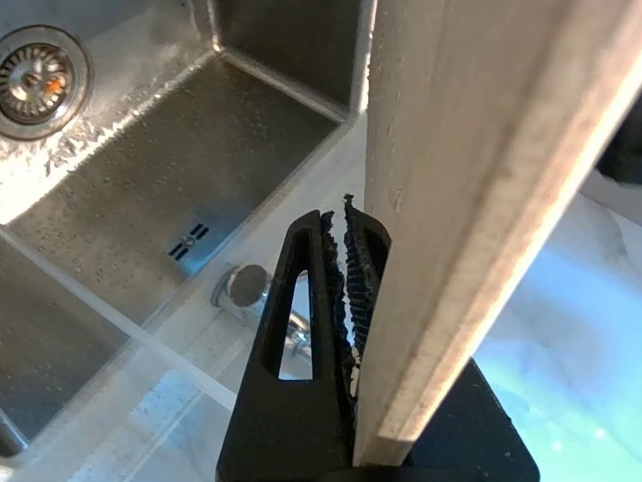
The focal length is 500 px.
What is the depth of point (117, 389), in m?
0.48
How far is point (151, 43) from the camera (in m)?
0.57
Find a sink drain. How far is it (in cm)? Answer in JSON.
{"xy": [32, 88], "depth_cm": 48.8}
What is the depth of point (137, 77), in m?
0.58
